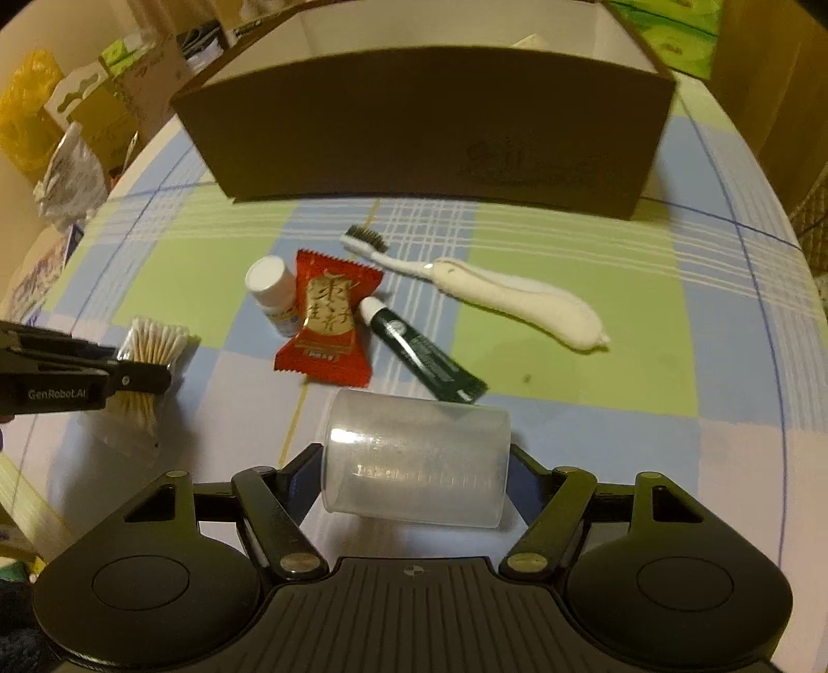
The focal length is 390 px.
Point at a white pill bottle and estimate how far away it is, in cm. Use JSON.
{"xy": [275, 295], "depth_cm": 19.2}
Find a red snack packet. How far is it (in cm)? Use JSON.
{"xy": [326, 324], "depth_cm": 18.9}
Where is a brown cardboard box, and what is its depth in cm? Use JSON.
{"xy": [430, 125], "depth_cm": 20.4}
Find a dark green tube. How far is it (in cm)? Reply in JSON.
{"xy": [427, 355], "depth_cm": 19.3}
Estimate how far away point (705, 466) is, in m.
0.155
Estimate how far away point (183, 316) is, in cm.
24.9
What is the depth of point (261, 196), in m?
0.297
